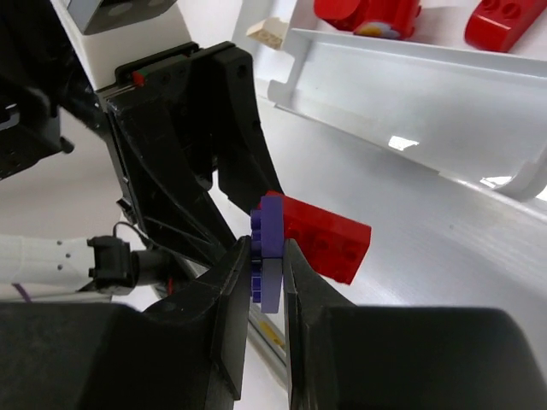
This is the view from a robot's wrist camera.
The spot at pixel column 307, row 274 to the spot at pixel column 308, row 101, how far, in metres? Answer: Approximately 0.30 m.
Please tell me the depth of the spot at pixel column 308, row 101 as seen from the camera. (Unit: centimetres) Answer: Approximately 37 cm.
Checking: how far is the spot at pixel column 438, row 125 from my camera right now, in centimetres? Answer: Approximately 26 cm.
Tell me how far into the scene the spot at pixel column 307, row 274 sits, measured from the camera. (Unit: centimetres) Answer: Approximately 10 cm.
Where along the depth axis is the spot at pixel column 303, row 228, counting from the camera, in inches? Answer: Approximately 6 in.
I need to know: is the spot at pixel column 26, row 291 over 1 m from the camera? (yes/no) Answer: No.
